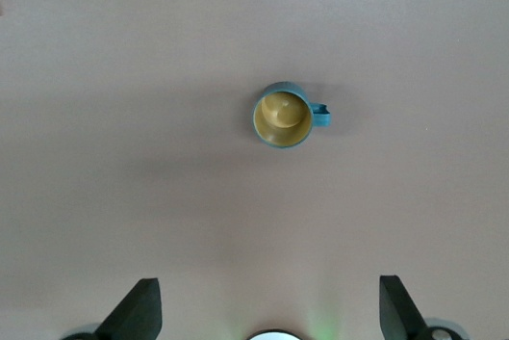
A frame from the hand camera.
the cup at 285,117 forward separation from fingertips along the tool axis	43.3 centimetres
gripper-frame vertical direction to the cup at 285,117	up
